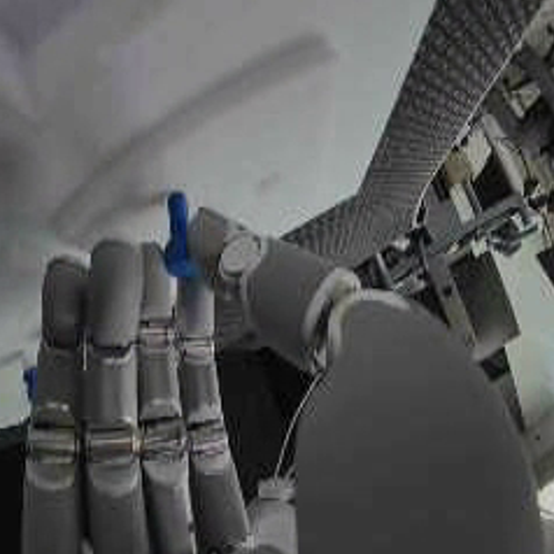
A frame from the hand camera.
### Please tell me whether the spot at (494, 341) or the small blue peg @ (178, 233) is farther from the camera.
The spot at (494, 341) lies farther out.

### Please tell me whether the spot at (522, 282) or the spot at (122, 501) is farther from the camera.
The spot at (522, 282) lies farther out.

### Please tell me whether the spot at (457, 70) or the spot at (252, 45) is farther from the camera.
The spot at (457, 70) lies farther out.

### Please tell me whether the spot at (140, 178) or the spot at (98, 457) is farther from the camera.
The spot at (140, 178) lies farther out.

### how far is it the small blue peg @ (178, 233) to the spot at (494, 341)
No need to be exact.
Close to 1354 millimetres.

### how far between the spot at (98, 457) and the spot at (252, 45)
No need to be exact.
roughly 106 millimetres

### Distance of the spot at (140, 178) relative to the spot at (522, 282)? No need to be exact.
Somewhere around 3710 millimetres.

### how far is it the spot at (122, 501) to the spot at (457, 70)
No need to be exact.
My estimate is 234 millimetres.

